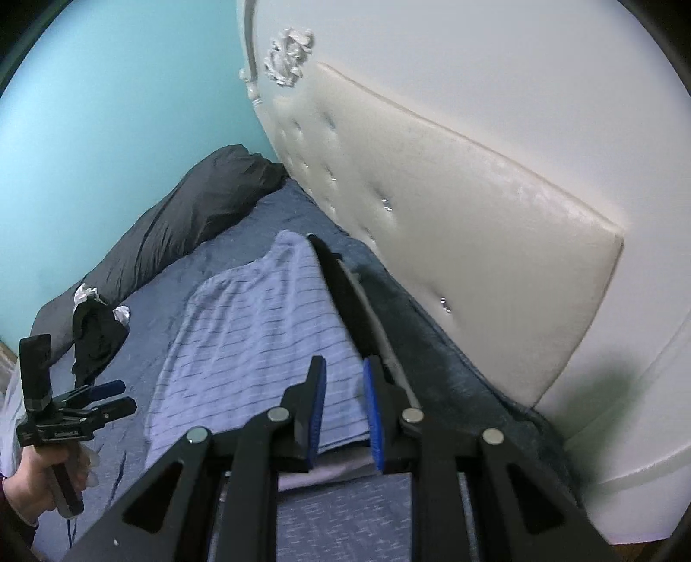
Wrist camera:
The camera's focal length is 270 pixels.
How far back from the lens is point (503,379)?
22 cm
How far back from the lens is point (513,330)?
18 cm
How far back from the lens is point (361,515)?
19 cm
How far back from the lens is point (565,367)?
15 cm
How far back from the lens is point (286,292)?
22 cm
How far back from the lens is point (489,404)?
21 cm
